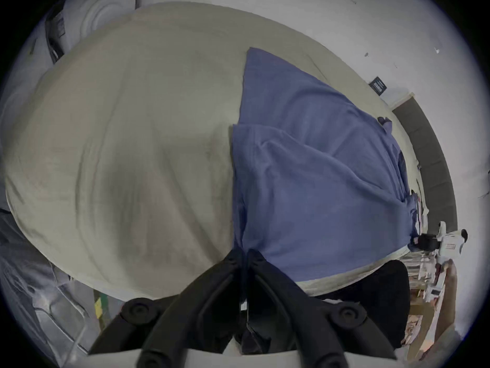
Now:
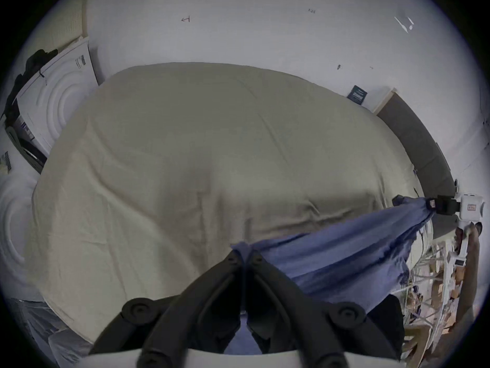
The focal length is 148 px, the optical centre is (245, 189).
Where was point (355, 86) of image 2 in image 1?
[377, 78]
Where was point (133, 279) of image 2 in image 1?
[139, 89]
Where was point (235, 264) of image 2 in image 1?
on the gripper
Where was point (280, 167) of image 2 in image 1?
[317, 74]
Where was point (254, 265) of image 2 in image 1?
on the gripper
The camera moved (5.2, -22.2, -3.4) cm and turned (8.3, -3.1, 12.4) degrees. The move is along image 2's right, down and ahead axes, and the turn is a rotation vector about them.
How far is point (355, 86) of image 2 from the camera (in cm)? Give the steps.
Match in image 1: (377, 78)
Lens distortion: too large to triangulate
Depth by eye ≈ 75.7 cm
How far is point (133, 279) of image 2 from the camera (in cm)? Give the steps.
Match in image 1: (139, 89)
Lens distortion: too large to triangulate
Depth by eye ≈ 17.2 cm
